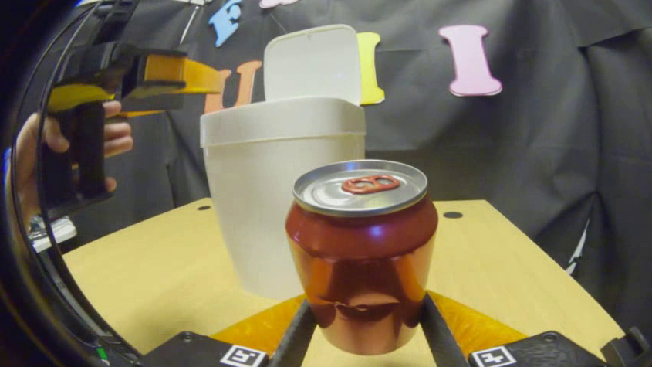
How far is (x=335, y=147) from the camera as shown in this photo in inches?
10.40

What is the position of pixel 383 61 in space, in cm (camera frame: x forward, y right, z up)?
(69.0, 16.5, 44.8)

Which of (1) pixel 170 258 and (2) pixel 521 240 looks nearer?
(2) pixel 521 240

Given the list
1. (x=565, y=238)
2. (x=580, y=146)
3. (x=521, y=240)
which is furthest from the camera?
(x=565, y=238)

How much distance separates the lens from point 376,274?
0.264 ft

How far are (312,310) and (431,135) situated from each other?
68.1 cm

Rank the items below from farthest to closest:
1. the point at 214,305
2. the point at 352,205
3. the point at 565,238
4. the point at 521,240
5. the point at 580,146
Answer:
the point at 565,238
the point at 580,146
the point at 521,240
the point at 214,305
the point at 352,205

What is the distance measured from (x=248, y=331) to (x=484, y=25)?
3.060 ft

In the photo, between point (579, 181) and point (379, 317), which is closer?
point (379, 317)

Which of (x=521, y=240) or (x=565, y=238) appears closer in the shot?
(x=521, y=240)

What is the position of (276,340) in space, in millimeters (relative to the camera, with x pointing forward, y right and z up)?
(88, -26, -78)

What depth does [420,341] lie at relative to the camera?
0.21m

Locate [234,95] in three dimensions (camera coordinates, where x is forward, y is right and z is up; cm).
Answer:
(94.2, -40.3, 41.8)

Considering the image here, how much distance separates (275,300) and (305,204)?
0.31m

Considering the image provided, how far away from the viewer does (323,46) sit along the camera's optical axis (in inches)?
15.29

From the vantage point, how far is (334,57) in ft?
1.28

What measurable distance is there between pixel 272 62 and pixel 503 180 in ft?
2.38

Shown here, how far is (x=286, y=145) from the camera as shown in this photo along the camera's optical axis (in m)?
0.26

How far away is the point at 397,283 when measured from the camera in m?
0.08

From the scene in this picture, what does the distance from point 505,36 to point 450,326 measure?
2.852 ft

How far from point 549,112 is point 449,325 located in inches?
31.36

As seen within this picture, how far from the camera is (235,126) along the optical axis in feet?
0.89

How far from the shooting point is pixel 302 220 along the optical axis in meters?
0.09
